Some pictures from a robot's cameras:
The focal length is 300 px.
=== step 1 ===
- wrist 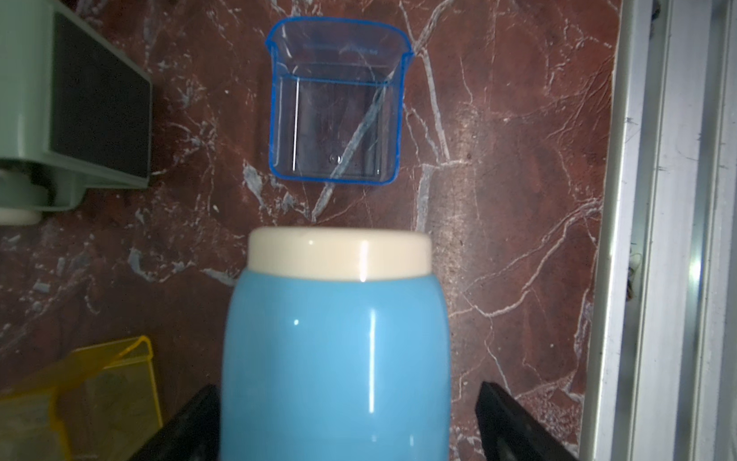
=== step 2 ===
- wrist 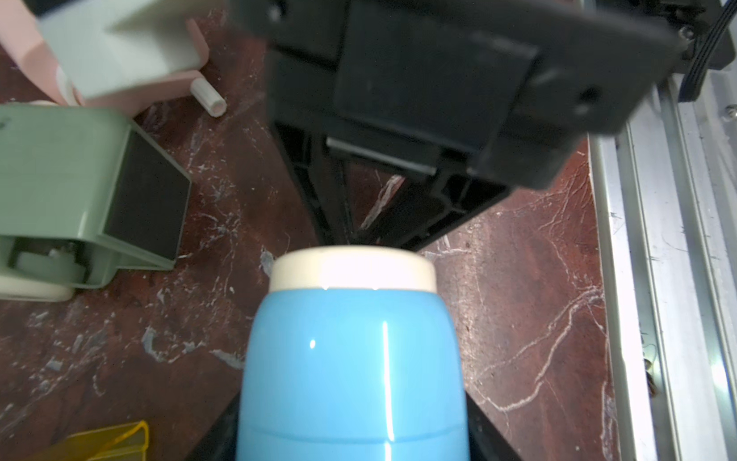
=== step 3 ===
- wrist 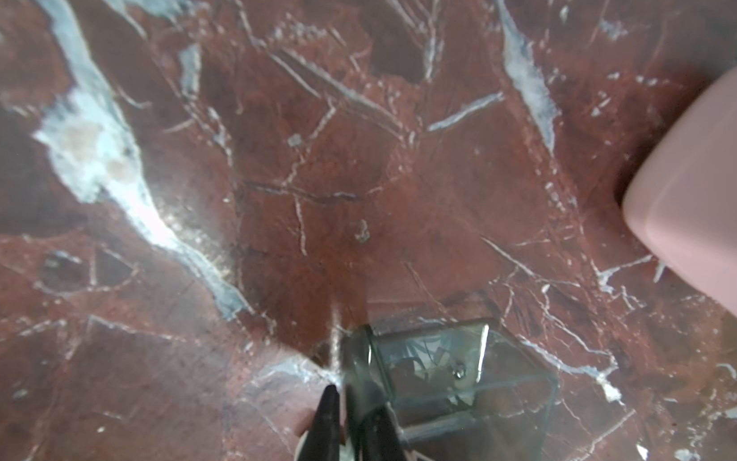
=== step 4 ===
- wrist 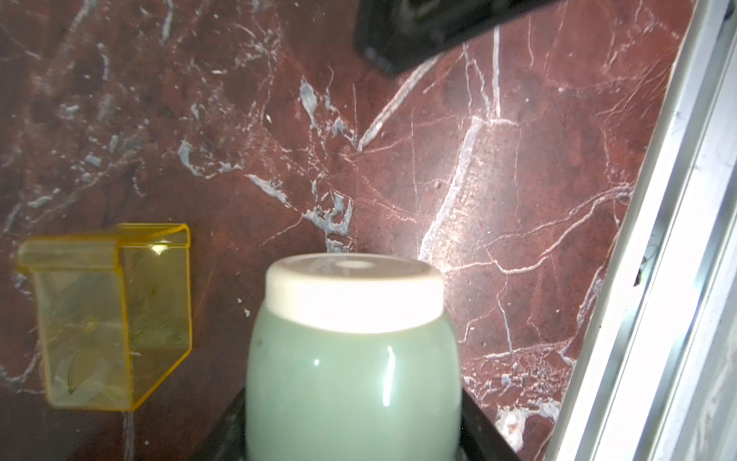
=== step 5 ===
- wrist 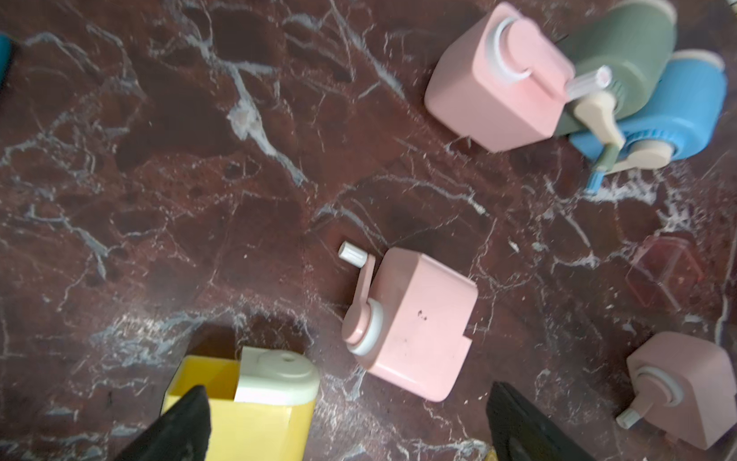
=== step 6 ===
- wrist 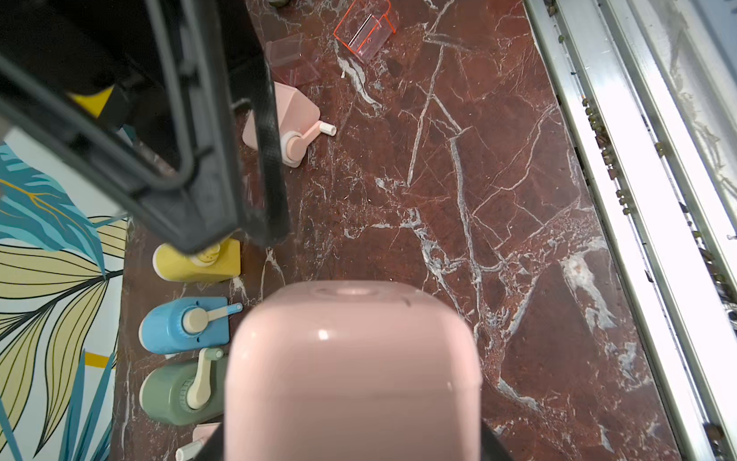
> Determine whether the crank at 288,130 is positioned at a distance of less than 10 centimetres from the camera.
no
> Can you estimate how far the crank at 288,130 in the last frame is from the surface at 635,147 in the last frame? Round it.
about 32 centimetres
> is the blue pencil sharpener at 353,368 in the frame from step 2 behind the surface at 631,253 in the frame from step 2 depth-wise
no
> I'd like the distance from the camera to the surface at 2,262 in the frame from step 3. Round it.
about 7 centimetres
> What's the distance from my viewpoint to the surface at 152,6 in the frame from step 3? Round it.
about 6 centimetres
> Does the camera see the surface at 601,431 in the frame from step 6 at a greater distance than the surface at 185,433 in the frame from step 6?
no
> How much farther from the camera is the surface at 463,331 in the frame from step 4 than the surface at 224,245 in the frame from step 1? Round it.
2 centimetres
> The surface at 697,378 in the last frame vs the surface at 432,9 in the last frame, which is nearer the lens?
the surface at 697,378 in the last frame
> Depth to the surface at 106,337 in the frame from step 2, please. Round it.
about 14 centimetres
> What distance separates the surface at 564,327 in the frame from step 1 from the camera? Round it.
about 15 centimetres
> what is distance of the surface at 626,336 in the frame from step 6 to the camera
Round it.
about 22 centimetres
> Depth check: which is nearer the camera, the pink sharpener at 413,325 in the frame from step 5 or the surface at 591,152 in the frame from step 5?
the pink sharpener at 413,325 in the frame from step 5
